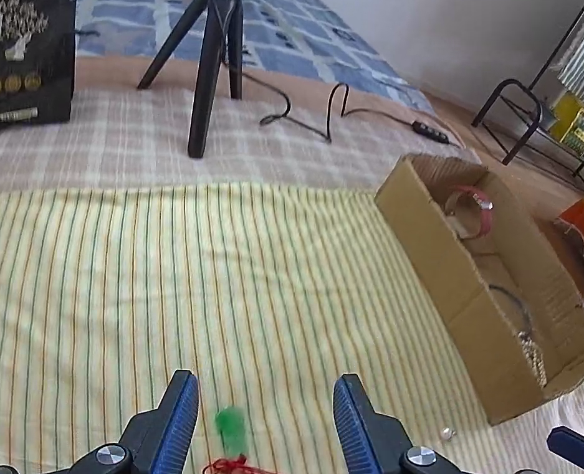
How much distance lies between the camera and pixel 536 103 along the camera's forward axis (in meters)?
1.49

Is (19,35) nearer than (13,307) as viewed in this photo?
No

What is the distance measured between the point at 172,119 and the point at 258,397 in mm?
287

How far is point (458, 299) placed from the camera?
294mm

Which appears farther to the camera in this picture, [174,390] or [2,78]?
[2,78]

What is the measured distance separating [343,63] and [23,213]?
67.2cm

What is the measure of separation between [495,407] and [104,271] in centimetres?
31.1

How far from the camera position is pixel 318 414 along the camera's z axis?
0.22 m

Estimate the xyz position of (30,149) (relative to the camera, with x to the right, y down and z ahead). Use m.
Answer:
(-0.226, -0.085, 0.276)

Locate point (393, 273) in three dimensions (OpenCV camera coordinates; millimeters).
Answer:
(89, 30, 326)

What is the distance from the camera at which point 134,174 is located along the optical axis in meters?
0.30

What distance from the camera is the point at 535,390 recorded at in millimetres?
224

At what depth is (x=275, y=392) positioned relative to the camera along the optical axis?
219 millimetres

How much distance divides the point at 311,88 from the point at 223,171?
0.27 m

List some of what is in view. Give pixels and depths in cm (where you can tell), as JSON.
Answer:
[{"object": "ring light tripod", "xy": [214, 42]}, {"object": "box", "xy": [480, 289], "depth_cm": 27.0}, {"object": "red cord", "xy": [240, 463]}]

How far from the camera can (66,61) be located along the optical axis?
28.0cm

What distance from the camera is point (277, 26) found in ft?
2.58

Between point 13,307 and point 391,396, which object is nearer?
point 13,307
